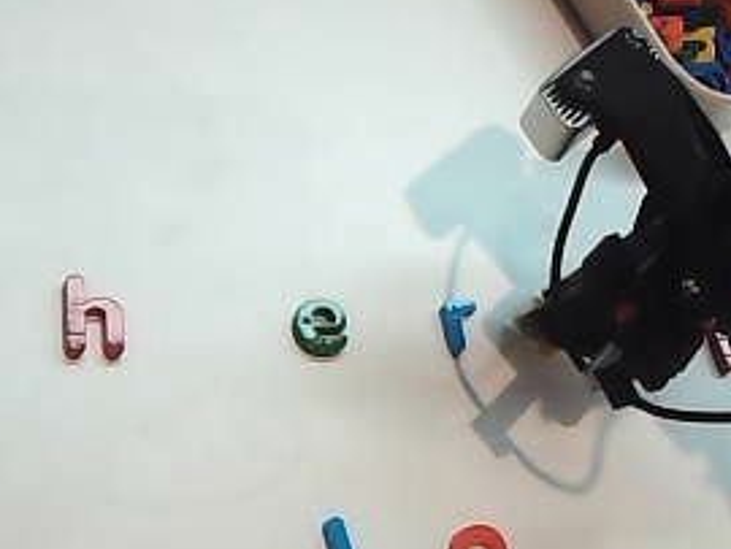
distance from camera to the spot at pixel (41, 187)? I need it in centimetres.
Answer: 49.0
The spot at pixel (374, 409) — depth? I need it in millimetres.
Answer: 499
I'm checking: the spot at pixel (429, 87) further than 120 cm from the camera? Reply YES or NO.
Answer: NO
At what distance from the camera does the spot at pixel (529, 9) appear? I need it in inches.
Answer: 25.3
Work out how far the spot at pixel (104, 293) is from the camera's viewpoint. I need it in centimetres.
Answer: 47.9
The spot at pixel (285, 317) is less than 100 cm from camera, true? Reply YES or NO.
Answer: YES
